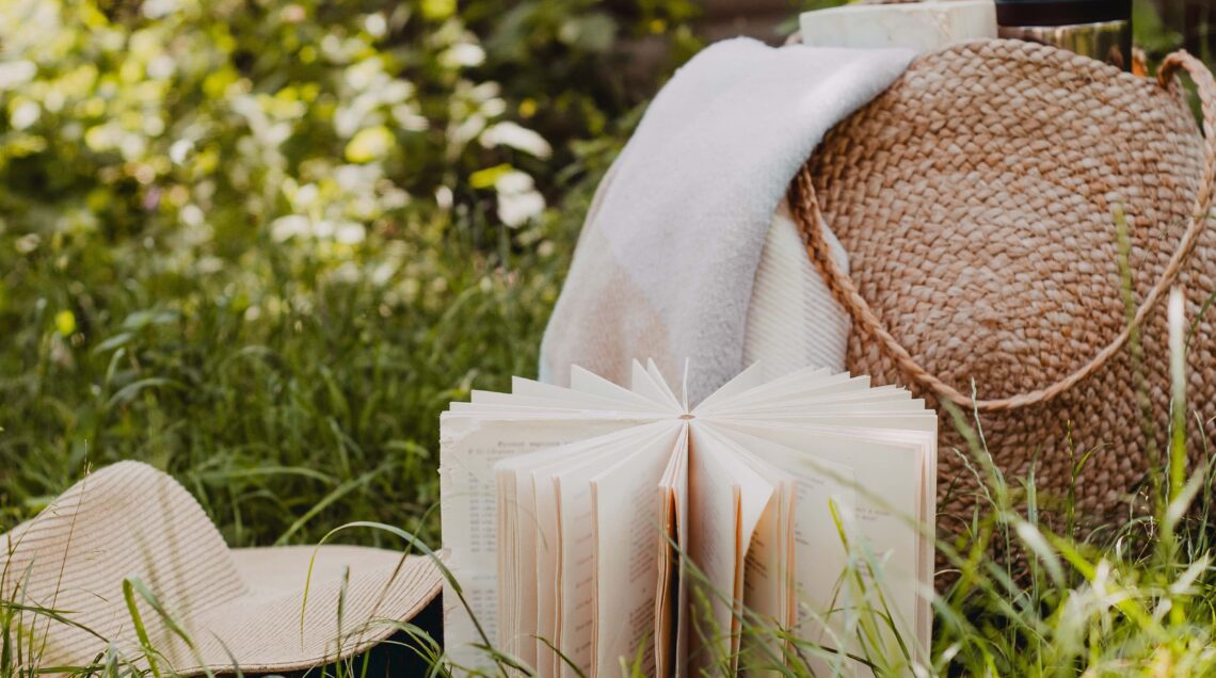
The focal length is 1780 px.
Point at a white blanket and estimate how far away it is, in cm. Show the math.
Pixel: (712, 224)
Edge pixels: (624, 376), (814, 49)
Apparent span = sqrt((814 - 624)^2 + (376 - 49)^2) = 378 px
Physical span: about 32.0 cm
Distance = focal length * physical span / apparent span = 1780 * 32.0 / 378 = 150.7 cm
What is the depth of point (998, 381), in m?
1.413
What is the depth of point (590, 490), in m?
1.183
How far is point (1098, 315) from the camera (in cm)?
142.1
